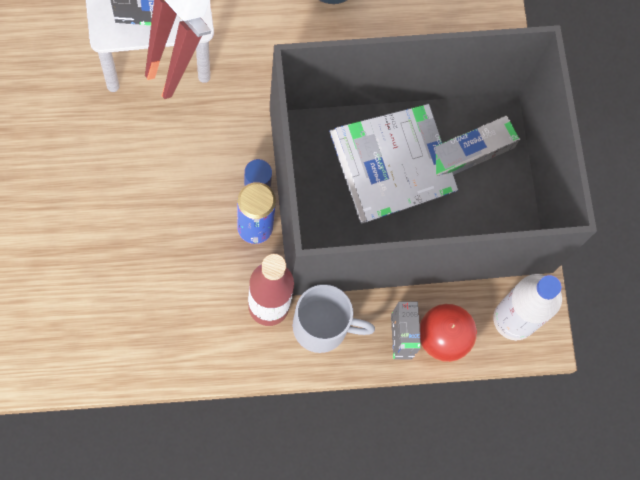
A straight line from pixel <489, 384> to the book at <391, 162> would be 0.96 m long.
The camera sees the bottle at <528, 306> at a depth of 1.56 m.
Looking through the camera, the cylinder at <258, 172> is about 1.70 m away.
The depth of the mug at <325, 319> is 1.69 m.
Of pixel <637, 142> and the book at <391, 162>, the one farther from the camera is pixel <637, 142>.
The bottle at <528, 306> and pixel <36, 314> sit about 0.70 m from each other.
